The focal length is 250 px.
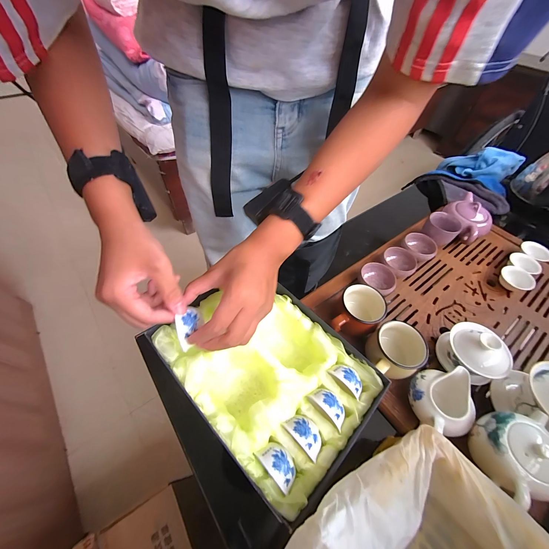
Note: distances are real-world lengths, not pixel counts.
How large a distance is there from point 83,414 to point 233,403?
80.0cm

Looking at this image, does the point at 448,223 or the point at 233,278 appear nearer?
the point at 233,278

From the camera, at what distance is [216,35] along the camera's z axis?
0.283m

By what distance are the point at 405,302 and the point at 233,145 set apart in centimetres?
40.2

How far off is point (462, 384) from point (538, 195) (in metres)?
0.609

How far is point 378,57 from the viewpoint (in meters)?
0.317

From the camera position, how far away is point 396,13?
21.4 cm

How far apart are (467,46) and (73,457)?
3.850 feet

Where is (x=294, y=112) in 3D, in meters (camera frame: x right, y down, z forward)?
(0.029, -0.238, 0.361)

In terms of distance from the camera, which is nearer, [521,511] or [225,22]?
[521,511]

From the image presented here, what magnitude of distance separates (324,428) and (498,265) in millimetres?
533

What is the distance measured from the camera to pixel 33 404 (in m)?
0.713

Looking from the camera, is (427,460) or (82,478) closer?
(427,460)

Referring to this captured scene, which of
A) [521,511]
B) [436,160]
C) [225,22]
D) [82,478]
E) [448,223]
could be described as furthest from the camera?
[436,160]

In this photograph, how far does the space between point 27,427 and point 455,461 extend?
95.9cm

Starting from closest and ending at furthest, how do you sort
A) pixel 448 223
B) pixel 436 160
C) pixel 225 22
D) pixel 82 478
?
pixel 225 22 → pixel 448 223 → pixel 82 478 → pixel 436 160

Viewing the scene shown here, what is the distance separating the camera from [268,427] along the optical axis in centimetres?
26.5

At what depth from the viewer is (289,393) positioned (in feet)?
0.943

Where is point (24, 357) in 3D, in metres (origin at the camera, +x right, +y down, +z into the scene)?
(-0.795, 0.263, 0.779)

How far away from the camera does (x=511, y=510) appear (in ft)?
0.712

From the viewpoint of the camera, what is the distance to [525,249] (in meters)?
0.528

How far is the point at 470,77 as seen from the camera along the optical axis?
20.7 cm

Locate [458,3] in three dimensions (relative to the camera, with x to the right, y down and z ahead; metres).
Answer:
(0.125, -0.185, 0.167)
